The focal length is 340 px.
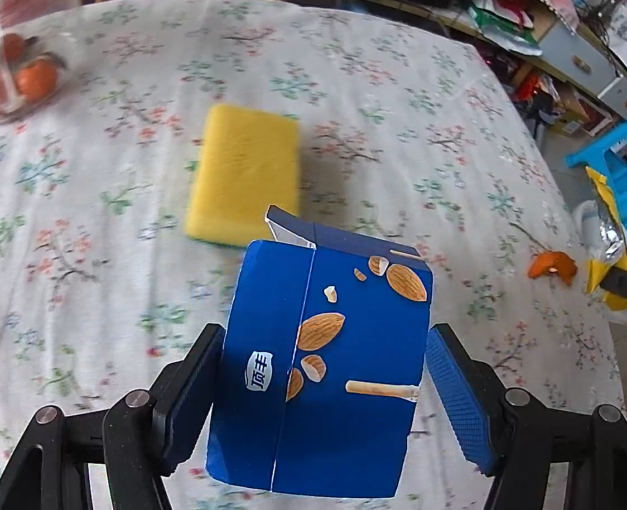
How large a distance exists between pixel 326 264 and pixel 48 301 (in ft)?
0.528

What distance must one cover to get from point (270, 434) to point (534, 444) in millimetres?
72

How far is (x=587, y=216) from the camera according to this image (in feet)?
1.262

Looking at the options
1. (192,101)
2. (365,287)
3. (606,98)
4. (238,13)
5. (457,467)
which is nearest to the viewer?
(365,287)

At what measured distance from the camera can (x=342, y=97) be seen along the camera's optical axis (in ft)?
0.888

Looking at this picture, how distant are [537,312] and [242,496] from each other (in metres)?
0.259

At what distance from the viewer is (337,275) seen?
108 millimetres

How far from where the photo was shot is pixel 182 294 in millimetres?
175

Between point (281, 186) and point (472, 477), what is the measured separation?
8.90 inches

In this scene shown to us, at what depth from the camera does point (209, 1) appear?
0.274m

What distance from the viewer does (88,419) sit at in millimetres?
66

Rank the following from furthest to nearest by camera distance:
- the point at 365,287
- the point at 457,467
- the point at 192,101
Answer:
the point at 192,101 > the point at 457,467 > the point at 365,287

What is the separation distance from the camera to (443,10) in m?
0.670

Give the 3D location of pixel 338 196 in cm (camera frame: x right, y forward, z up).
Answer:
(1.7, 23.1, 4.0)

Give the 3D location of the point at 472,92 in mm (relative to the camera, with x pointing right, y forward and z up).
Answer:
(187, 340, 191)

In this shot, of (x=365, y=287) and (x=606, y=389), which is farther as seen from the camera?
(x=606, y=389)

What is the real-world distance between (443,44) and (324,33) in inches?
7.13

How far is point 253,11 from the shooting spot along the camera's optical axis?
0.937ft

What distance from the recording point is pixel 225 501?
0.138 meters

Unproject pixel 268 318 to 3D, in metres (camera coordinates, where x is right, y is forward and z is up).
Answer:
(-0.014, 0.102, -0.019)

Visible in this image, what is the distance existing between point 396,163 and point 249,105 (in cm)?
12.3

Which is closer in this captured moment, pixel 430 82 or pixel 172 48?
pixel 172 48
